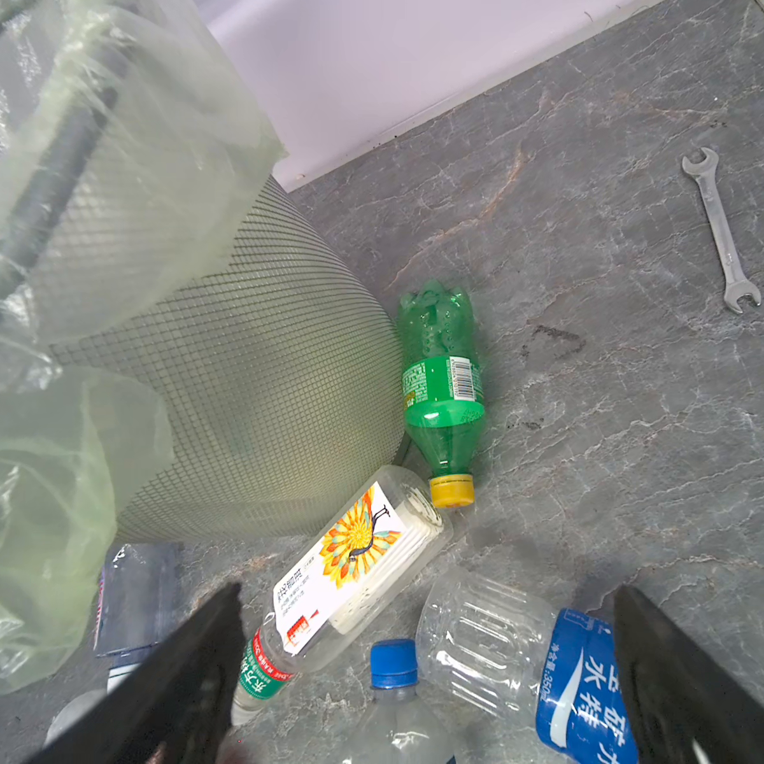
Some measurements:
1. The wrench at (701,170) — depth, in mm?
337 millimeters
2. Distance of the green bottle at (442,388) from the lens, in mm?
305 millimeters
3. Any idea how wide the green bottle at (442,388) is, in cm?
5.7 centimeters
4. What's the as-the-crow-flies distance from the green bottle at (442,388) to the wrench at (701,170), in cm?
26.1 centimeters
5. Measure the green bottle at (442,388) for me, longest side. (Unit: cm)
16.7 centimeters
